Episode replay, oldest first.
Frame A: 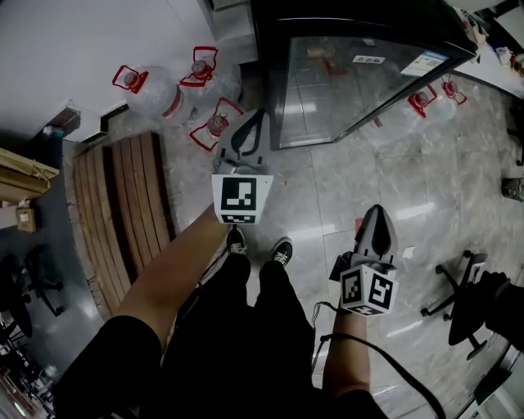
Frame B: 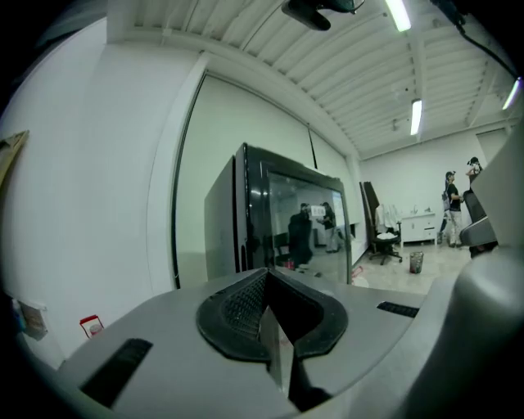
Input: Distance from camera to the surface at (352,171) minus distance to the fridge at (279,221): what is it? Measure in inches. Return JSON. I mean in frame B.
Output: {"result_in": 100.8}
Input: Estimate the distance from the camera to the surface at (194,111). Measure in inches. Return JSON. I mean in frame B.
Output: {"result_in": 32.1}
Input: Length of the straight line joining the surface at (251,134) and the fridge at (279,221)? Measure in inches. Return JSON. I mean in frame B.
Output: {"result_in": 49.0}
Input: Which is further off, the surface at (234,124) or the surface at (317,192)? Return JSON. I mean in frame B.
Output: {"result": "surface at (234,124)"}
